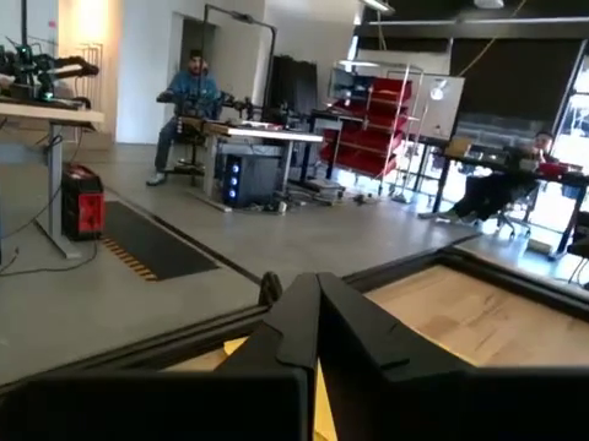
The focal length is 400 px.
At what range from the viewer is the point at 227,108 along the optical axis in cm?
398.9

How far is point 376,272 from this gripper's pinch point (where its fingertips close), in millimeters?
567

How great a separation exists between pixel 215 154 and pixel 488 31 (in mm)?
3130

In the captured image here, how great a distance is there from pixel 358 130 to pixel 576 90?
89.72 inches

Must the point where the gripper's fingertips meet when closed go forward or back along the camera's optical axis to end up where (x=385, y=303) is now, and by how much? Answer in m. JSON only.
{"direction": "forward", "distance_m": 0.464}

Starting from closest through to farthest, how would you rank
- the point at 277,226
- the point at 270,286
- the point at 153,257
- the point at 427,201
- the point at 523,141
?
the point at 270,286
the point at 153,257
the point at 277,226
the point at 523,141
the point at 427,201

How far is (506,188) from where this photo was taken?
14.353ft

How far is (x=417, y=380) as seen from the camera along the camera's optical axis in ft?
0.168

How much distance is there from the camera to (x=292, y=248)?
3.124 metres

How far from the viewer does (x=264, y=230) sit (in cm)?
341.9

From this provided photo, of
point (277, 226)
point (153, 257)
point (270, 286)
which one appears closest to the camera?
point (270, 286)

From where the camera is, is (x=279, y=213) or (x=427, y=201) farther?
(x=427, y=201)

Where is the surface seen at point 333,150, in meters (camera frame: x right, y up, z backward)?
(0.517, 0.948, -5.382)

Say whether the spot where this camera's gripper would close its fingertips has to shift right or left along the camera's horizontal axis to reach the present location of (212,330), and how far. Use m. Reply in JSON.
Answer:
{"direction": "left", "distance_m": 0.093}

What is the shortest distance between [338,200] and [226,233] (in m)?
2.143

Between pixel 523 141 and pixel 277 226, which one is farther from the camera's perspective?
pixel 523 141

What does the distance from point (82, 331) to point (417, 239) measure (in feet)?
10.319

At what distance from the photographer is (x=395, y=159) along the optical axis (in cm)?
500.9

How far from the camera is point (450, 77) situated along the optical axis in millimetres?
4519

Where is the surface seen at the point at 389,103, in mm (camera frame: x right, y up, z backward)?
(1149, 1418, -4848)

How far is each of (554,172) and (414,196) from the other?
5.116 feet

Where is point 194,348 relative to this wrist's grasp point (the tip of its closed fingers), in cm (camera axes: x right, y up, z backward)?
(-10.6, -10.6, -27.6)

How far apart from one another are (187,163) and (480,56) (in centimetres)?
348.5

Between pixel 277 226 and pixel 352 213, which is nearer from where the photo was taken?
pixel 277 226

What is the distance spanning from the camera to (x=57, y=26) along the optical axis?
4.281 m

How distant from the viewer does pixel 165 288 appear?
210.4 cm

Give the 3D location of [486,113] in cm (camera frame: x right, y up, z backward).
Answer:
(209.3, 117.0, -437.4)
